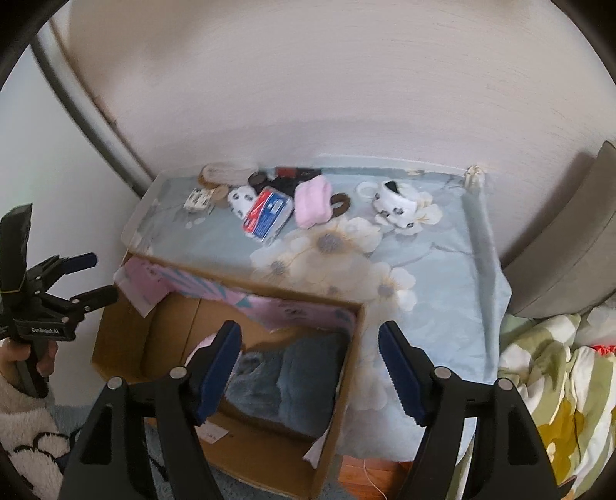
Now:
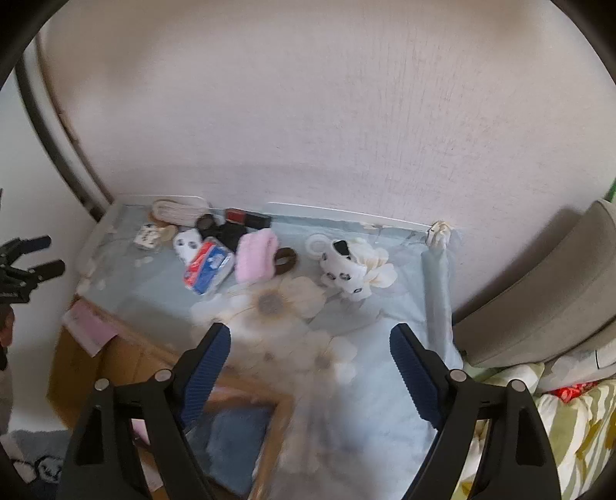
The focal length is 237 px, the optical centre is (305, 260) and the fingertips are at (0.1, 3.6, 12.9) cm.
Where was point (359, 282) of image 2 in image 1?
[411, 217]
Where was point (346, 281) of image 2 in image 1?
[399, 215]
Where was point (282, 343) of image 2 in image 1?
[345, 276]
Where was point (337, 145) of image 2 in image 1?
[379, 98]
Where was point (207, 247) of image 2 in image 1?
[265, 195]
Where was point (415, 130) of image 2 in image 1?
[444, 82]
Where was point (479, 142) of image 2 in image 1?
[500, 92]
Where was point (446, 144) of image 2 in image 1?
[472, 93]
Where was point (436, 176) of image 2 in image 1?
[466, 123]
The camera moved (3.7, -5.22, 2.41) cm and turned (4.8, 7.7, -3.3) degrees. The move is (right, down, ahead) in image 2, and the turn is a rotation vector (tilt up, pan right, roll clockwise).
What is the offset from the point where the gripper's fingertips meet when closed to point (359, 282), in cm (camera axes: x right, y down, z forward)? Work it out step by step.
Match in image 1: (411, 217)
Lens distortion: too large to triangulate
Depth: about 30.7 cm
Right of the camera: about 7.1 cm
Down from the camera: about 3.0 cm
From the fingertips = (right, down, depth) - fingertips = (7.1, 3.0, 30.7) - (0.1, 3.6, 12.9) = (7.0, -0.6, 17.8) cm
Between the fingers? no
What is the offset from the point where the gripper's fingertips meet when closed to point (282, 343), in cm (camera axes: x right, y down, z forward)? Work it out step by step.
Match in image 1: (345, 276)
Lens distortion: too large to triangulate
Depth: about 27.3 cm
Right of the camera: about -2.8 cm
Down from the camera: about 10.0 cm
From the fingertips = (right, down, depth) - fingertips = (-2.8, 10.0, 27.3) - (0.1, 3.6, 12.9) = (-2.9, 6.4, 14.4) cm
Between the fingers? no
